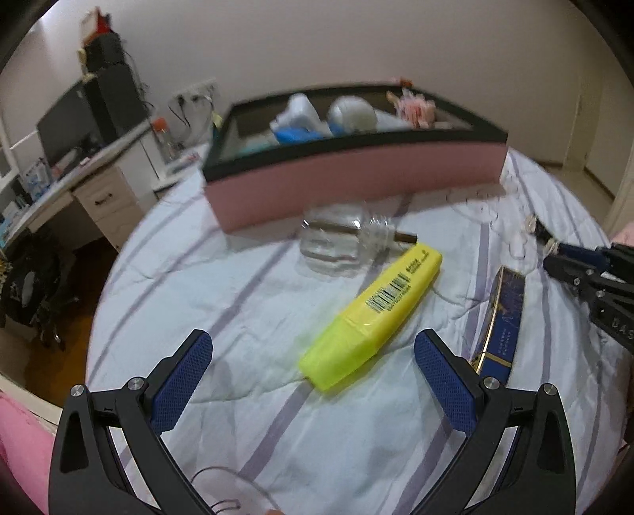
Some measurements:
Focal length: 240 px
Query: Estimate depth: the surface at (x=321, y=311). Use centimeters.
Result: 12.7cm
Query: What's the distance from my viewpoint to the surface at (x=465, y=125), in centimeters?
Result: 20.6cm
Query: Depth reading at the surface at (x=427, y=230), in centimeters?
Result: 15.6cm
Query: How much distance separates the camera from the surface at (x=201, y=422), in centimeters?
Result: 9.0cm
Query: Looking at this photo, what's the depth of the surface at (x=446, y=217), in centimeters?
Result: 16.2cm
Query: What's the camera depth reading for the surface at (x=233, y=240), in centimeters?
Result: 17.3cm
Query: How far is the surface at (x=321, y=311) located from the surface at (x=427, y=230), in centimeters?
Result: 9.4cm
